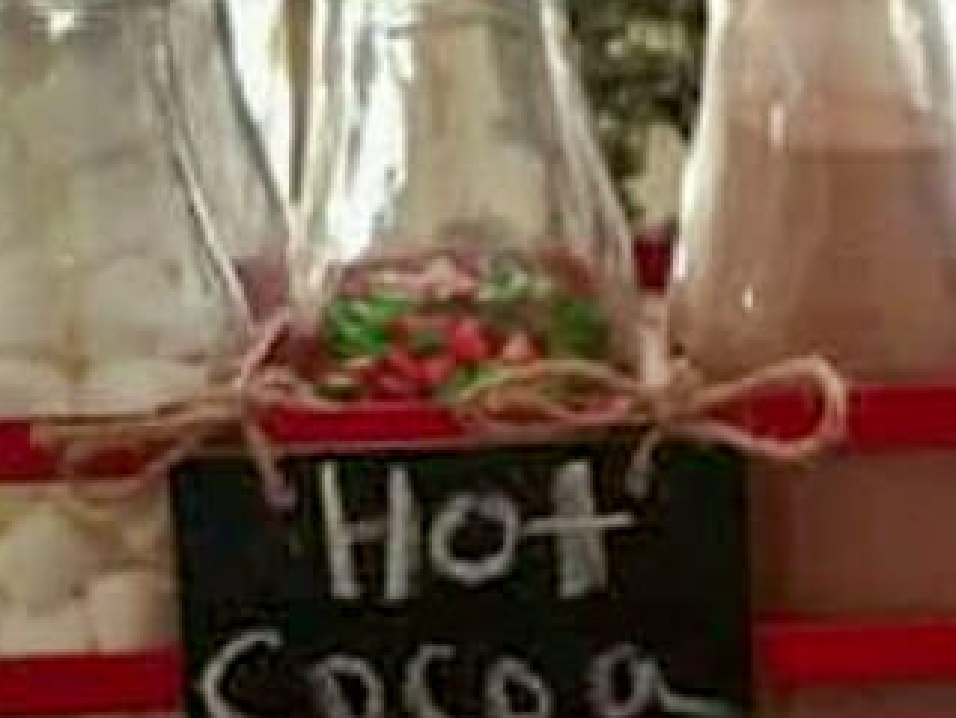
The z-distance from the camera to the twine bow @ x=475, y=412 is 70 centimetres.
